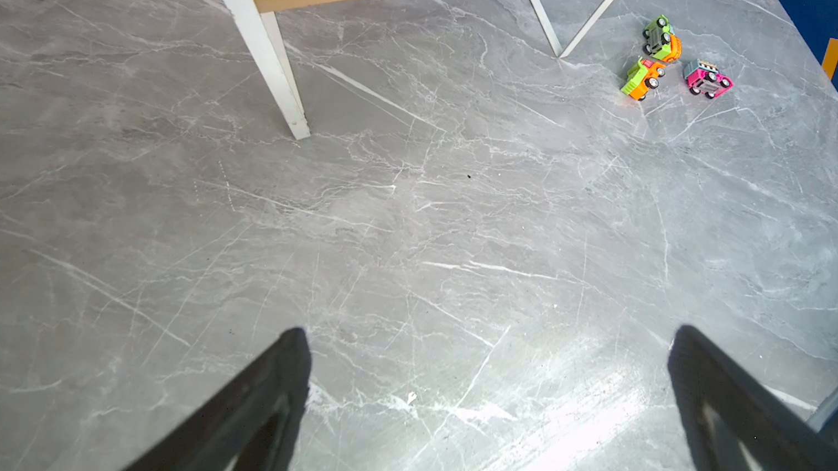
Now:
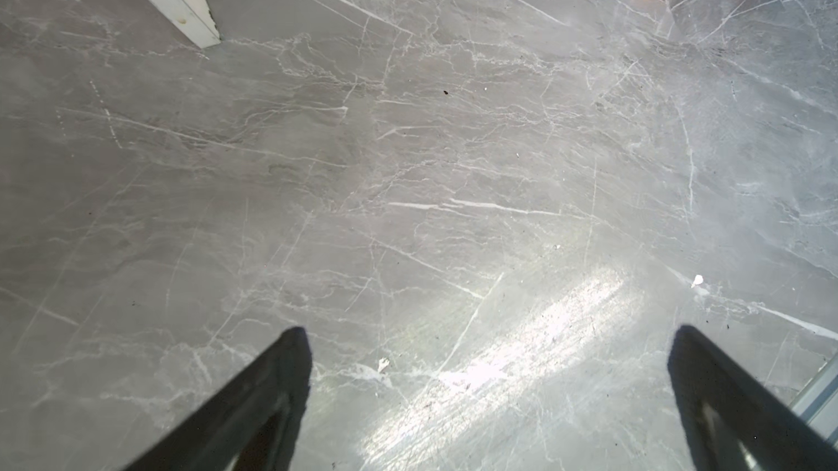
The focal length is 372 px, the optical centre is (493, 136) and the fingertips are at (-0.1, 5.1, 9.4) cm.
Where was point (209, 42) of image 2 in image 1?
[303, 135]
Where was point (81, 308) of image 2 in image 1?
[193, 333]
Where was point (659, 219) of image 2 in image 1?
[639, 287]
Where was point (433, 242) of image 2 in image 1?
[455, 296]
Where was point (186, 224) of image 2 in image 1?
[273, 271]
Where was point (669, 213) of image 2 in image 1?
[647, 282]
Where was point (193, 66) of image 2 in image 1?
[289, 152]
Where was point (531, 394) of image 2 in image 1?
[532, 436]
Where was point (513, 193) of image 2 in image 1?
[519, 258]
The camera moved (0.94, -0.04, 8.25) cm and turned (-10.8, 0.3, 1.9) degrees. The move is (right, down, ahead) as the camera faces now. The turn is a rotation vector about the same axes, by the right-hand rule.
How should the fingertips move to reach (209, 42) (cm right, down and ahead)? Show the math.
Match in image 1: (303, 135)
Lens distortion: small
Corrected for the turn = (303, 135) rotated by (10.8, -0.3, -1.9) degrees = (296, 70)
Parallax in x = 296 - 209 = 87 px
Pixels from centre = 296 - 493 = -197 px
Depth = (focal length × move right - pixels from centre × move ahead) / parallax = (372 × 0.94 - (-197) × 8.25) / 87 = (349.68 - (-1625.25)) / 87 = 1974.93 / 87 = 22.7 cm
Right of the camera ≈ -17.2 cm
Down from the camera ≈ -5.4 cm
From the fingertips = (right, down, depth) - fingertips = (-17.2, -5.4, 22.7) - (-0.1, 5.1, 9.4) = (-17.1, -10.5, 13.3) cm
Would the fingertips close on that exact spot? no
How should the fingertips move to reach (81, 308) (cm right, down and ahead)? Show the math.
Match in image 1: (193, 333)
Lens distortion: small
Corrected for the turn = (193, 333) rotated by (10.8, -0.3, -1.9) degrees = (218, 260)
Parallax in x = 218 - 81 = 137 px
Pixels from centre = 218 - 493 = -275 px
Depth = (focal length × move right - pixels from centre × move ahead) / parallax = (372 × 0.94 - (-275) × 8.25) / 137 = (349.68 - (-2268.75)) / 137 = 2618.43 / 137 = 19.1 cm
Right of the camera ≈ -21.2 cm
Down from the camera ≈ 8.3 cm
From the fingertips = (right, down, depth) - fingertips = (-21.2, 8.3, 19.1) - (-0.1, 5.1, 9.4) = (-21.1, 3.2, 9.7) cm
Would the fingertips close on that exact spot? no
